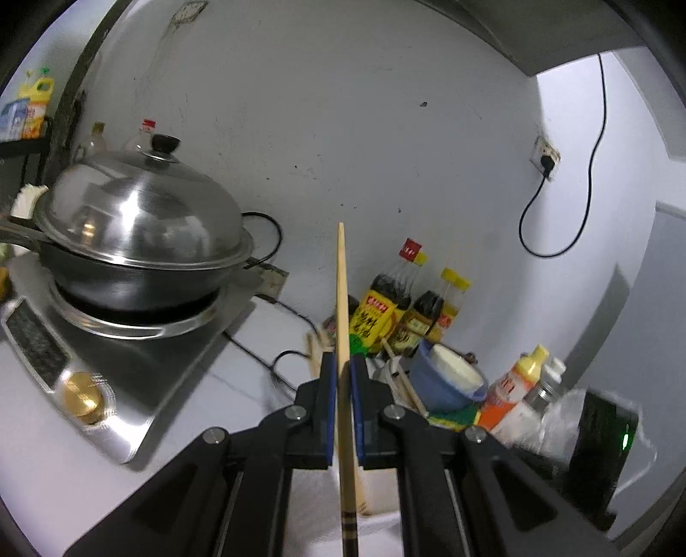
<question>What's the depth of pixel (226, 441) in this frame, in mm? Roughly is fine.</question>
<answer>64</answer>
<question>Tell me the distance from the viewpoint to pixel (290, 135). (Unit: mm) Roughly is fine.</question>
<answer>460</answer>
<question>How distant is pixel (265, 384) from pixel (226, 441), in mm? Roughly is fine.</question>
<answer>321</answer>
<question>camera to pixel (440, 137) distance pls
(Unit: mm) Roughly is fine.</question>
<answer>456</answer>
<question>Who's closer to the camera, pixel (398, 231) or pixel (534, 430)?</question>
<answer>pixel (534, 430)</answer>
